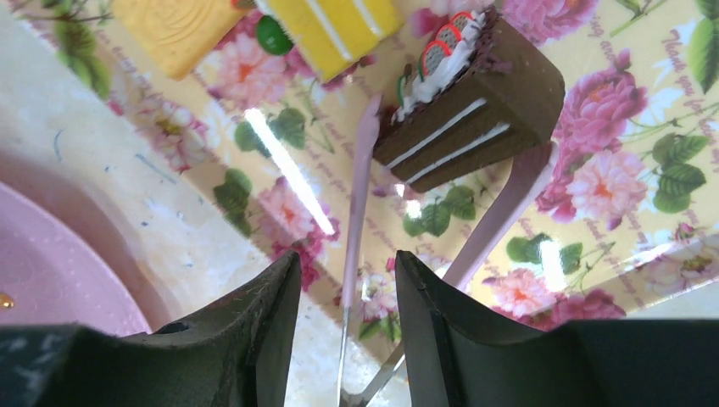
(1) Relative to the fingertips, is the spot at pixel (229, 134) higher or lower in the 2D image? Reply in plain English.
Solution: In the 2D image, the spot at pixel (229, 134) appears higher than the fingertips.
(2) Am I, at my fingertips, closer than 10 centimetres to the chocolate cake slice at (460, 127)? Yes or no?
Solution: yes
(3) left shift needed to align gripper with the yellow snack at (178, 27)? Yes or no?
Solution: yes
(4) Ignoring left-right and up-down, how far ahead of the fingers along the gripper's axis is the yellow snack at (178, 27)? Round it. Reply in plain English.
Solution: The yellow snack at (178, 27) lies ahead of the gripper tips, along the gripper axis, by 7 centimetres.
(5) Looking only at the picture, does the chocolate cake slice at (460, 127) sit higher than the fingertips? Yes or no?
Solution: Yes.
